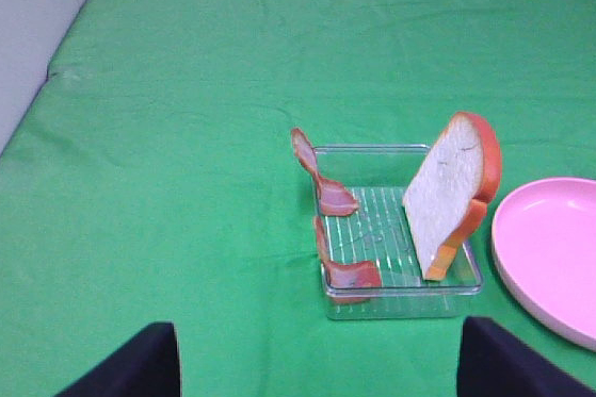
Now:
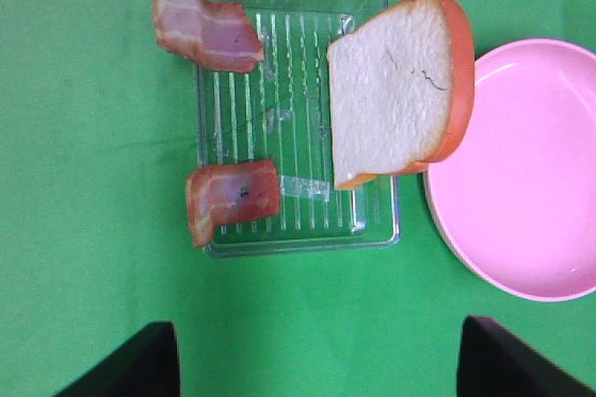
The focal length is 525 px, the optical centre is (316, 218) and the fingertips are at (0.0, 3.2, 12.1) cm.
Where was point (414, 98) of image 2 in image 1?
[460, 167]
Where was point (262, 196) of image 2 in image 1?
[366, 282]
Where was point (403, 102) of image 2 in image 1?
[455, 175]
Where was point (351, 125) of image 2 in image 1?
[426, 225]
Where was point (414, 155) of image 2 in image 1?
[470, 196]
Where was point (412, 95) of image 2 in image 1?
[459, 167]
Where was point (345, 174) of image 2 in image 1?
[429, 259]
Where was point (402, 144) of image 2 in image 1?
[461, 197]
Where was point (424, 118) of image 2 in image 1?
[470, 170]
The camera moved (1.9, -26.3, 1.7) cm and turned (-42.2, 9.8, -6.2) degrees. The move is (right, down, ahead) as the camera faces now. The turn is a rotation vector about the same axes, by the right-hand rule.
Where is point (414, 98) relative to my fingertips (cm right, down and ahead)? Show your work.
In image 1: (460, 167)
Lens distortion: small
Without the rotation = (460, 167) rotated by (42.2, -9.8, 6.2) degrees = (439, -322)
Shift in y = -322 - 98 = -420 px
Pixels from centre = -322 - 218 = -540 px
Depth = (focal length × move down - pixels from centre × move ahead) / shift = (525 × (-26.3) - (-540) × 1.7) / (-420) = (-13807.5 - (-918)) / (-420) = -12889.5 / (-420) = 30.7 cm
Right of the camera = (x - centre x) × depth / focal length = (414 - 316) × 30.7 / 525 = 5.7 cm
Down from the camera = (y - centre y) × depth / focal length = (98 - 218) × 30.7 / 525 = -7.0 cm
From the fingertips = (right, down, depth) - fingertips = (5.7, -7.0, 30.7) - (0.0, 3.2, 12.1) = (5.7, -10.2, 18.6) cm
Between the fingers? no
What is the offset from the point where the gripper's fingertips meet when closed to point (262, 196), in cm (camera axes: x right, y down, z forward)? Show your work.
In image 1: (366, 282)
Lens distortion: small
Without the rotation = (366, 282) rotated by (42.2, -9.8, 6.2) degrees = (289, -152)
Shift in y = -152 - 196 = -348 px
Pixels from centre = -152 - 218 = -370 px
Depth = (focal length × move down - pixels from centre × move ahead) / shift = (525 × (-26.3) - (-370) × 1.7) / (-348) = (-13807.5 - (-629)) / (-348) = -13178.5 / (-348) = 37.9 cm
Right of the camera = (x - centre x) × depth / focal length = (262 - 316) × 37.9 / 525 = -3.9 cm
Down from the camera = (y - centre y) × depth / focal length = (196 - 218) × 37.9 / 525 = -1.6 cm
From the fingertips = (right, down, depth) - fingertips = (-3.9, -1.6, 37.9) - (0.0, 3.2, 12.1) = (-3.9, -4.8, 25.8) cm
Between the fingers? no
